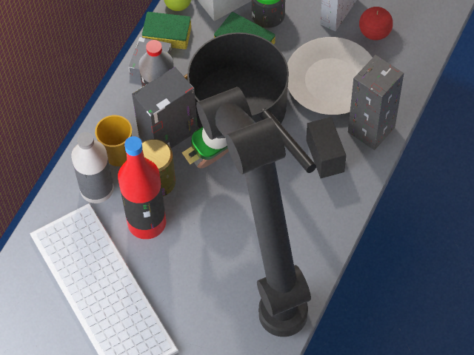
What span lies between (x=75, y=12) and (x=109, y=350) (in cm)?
110.6

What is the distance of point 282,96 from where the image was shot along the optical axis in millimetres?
2578

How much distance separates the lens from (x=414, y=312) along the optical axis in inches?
127.79

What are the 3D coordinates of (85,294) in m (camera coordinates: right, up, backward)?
(-0.285, -0.221, -2.481)

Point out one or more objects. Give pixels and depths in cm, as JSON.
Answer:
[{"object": "box", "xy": [166, 109], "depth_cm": 252.0}, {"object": "sponge", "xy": [167, 29], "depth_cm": 274.9}]

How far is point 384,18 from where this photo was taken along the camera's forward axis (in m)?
2.721

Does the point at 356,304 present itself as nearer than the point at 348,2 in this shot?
No

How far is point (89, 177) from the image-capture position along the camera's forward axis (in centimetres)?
250.4

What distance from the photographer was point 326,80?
2.719m

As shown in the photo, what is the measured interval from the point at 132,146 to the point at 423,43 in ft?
2.514

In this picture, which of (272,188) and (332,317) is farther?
(332,317)

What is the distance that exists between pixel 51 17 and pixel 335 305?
3.228 feet

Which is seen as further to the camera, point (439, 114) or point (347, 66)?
point (439, 114)

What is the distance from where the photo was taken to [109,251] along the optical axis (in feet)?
8.283

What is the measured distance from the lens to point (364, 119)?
101.36 inches

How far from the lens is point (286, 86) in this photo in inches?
101.94

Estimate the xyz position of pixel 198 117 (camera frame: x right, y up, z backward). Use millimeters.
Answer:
(-78, 119, -2638)

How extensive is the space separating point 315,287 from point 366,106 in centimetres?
36.0
